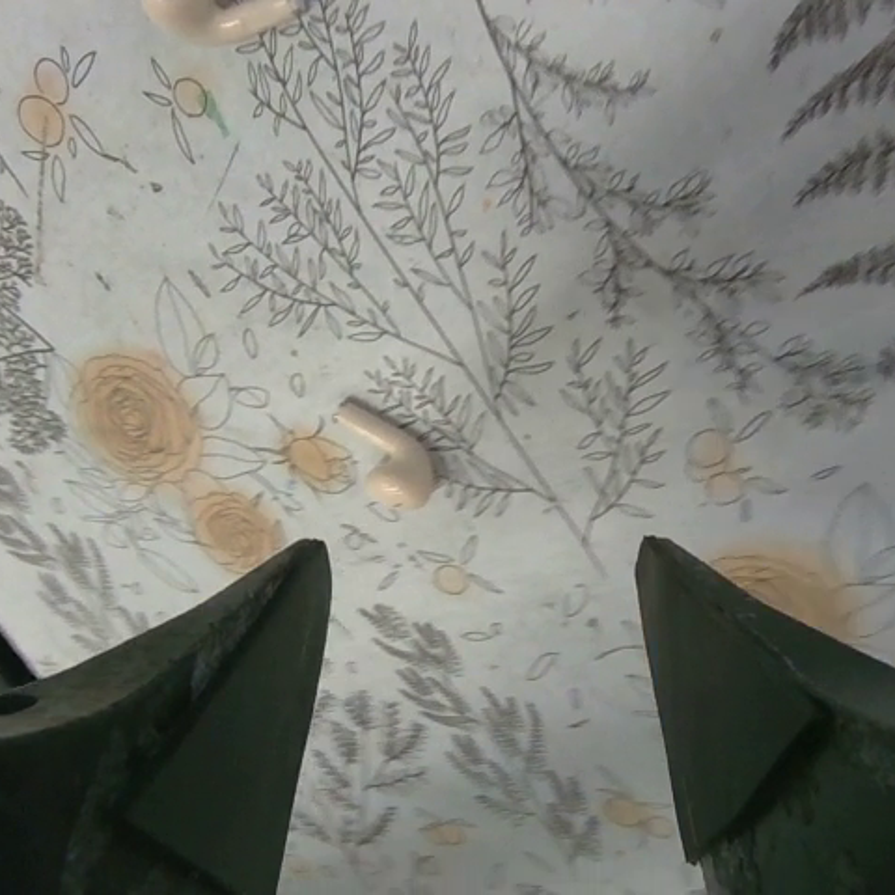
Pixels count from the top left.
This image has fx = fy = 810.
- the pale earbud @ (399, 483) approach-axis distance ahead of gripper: 3.8 cm
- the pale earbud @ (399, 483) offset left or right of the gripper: 2.0 cm left
